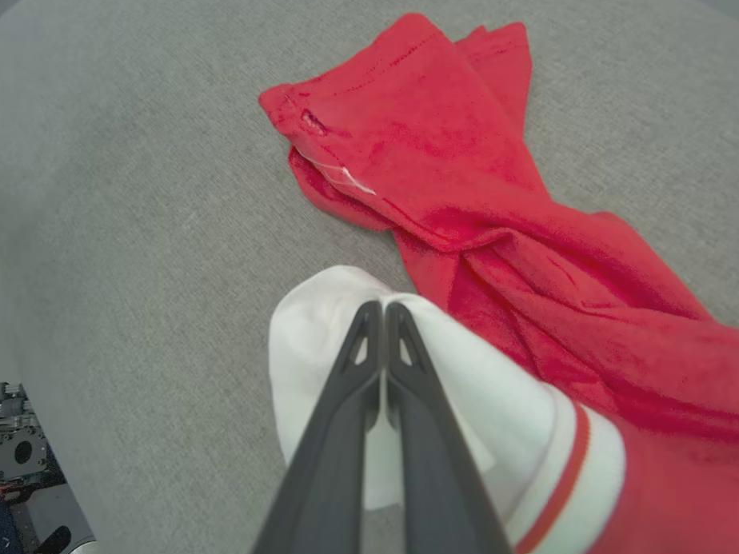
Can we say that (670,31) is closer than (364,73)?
No

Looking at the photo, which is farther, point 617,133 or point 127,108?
point 127,108

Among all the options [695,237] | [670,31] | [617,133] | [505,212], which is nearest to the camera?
[505,212]

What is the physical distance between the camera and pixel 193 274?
8.94 inches

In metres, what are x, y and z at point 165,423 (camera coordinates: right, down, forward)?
(-0.109, 0.079, 0.209)

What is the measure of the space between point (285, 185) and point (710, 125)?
23.1cm

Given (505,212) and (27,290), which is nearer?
(505,212)

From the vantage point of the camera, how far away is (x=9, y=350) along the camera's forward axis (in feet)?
0.836

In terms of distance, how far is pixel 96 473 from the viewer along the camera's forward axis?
21.4cm

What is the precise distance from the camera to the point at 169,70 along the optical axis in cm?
27.9

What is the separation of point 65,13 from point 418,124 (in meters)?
0.369

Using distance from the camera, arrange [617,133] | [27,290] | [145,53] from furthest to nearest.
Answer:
[145,53] → [27,290] → [617,133]

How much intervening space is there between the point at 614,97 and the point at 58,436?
1.227ft

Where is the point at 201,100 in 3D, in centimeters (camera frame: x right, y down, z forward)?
(-11.3, -11.9, 26.3)

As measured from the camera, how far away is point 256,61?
0.263 meters

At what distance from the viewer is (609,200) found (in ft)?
0.636

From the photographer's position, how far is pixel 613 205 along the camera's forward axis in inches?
7.58

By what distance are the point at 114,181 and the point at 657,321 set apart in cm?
31.3

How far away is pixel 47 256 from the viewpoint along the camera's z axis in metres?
0.263

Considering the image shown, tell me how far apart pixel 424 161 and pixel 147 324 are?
18.0 cm

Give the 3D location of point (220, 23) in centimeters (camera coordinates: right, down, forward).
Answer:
(-10.9, -18.6, 28.3)

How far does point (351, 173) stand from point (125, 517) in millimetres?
213

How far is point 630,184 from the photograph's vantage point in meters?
0.195
